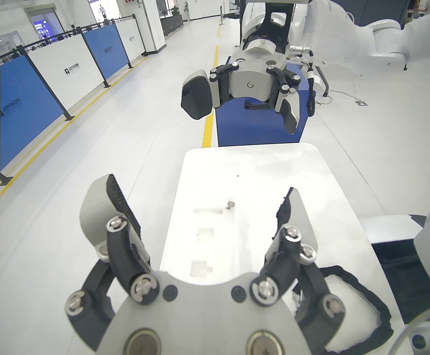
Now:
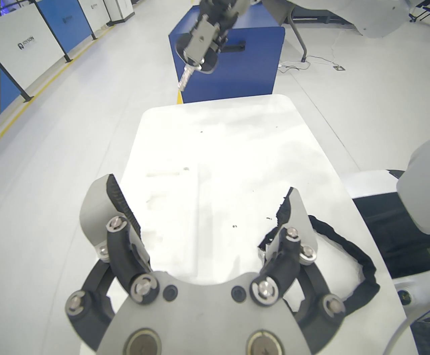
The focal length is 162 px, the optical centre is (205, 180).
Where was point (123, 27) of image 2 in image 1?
[156, 58]
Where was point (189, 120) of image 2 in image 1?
[227, 163]
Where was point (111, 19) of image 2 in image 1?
[145, 50]
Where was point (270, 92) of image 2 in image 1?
[298, 141]
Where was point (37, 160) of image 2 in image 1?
[75, 176]
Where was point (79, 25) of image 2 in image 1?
[118, 55]
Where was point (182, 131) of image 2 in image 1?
[221, 174]
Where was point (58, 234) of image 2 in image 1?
[90, 248]
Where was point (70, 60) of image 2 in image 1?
[108, 85]
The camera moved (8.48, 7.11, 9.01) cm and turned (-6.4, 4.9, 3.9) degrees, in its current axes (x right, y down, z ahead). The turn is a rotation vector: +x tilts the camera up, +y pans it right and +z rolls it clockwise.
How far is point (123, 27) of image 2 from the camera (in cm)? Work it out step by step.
Same point in image 1: (156, 58)
Lens distortion: too large to triangulate
Depth ≈ 401.5 cm
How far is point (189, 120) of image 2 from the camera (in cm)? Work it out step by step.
Same point in image 1: (227, 163)
Lens distortion: small
Without the rotation = (227, 163) rotated by (6.4, -4.9, -3.9) degrees = (211, 144)
Disparity in y = 144 − 120 = 24 px
Pixels from centre = 144 − 180 = -36 px
Depth = (focal length × move down − pixels from centre × move ahead) ÷ disparity = (162 × 7.11 − (-36) × 9.01) ÷ 24 = (1151.82 − (-324.36)) ÷ 24 = 1476.18 ÷ 24 = 61.5 cm
